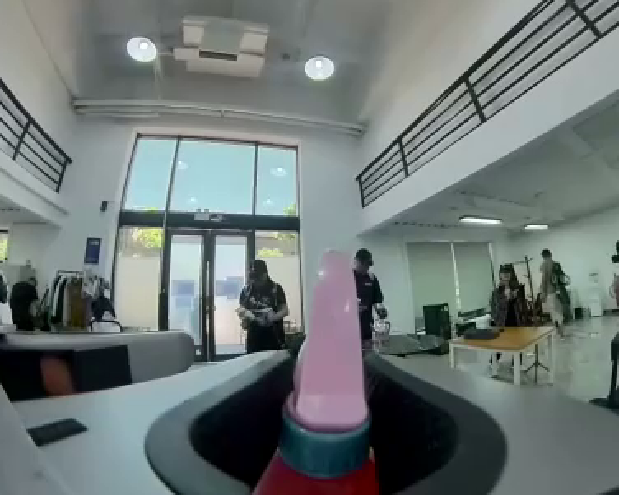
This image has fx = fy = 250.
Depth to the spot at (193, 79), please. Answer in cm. 338.8 cm
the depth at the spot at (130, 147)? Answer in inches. 128.4 in
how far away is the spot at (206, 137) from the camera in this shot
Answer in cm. 371.6 cm
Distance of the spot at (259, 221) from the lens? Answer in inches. 146.2 in
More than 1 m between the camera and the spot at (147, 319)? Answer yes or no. yes
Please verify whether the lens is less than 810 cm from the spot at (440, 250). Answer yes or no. yes
